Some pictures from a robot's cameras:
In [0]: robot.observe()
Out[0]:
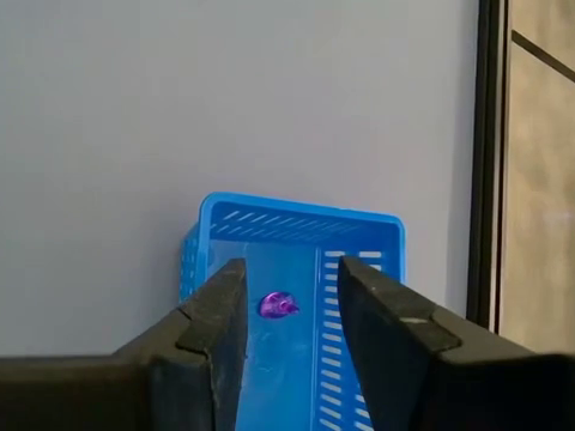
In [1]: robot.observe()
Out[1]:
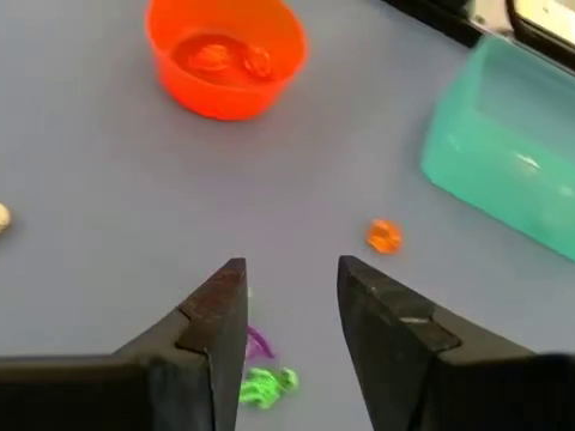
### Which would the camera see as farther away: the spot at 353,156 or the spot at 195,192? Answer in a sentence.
When the spot at 353,156 and the spot at 195,192 are compared by camera distance, the farther is the spot at 353,156.

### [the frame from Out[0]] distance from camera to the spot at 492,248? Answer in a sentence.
From where the picture was taken, the spot at 492,248 is about 0.325 m away.

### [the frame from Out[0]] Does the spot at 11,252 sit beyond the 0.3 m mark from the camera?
No

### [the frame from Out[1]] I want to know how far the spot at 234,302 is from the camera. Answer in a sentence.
Seen from the camera, the spot at 234,302 lies at a depth of 0.080 m.

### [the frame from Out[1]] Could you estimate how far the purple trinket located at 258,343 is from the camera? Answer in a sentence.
The depth of the purple trinket located at 258,343 is 0.228 m.

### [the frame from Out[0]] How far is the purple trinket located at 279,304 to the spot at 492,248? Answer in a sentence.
Measured point to point, the purple trinket located at 279,304 and the spot at 492,248 are 0.202 m apart.

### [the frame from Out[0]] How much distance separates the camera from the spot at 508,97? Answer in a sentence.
The camera is separated from the spot at 508,97 by 0.349 m.

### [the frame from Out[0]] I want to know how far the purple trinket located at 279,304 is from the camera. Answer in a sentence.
The distance between the camera and the purple trinket located at 279,304 comes out to 0.217 m.

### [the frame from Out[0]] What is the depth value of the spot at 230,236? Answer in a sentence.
The z-distance from the camera to the spot at 230,236 is 0.201 m.

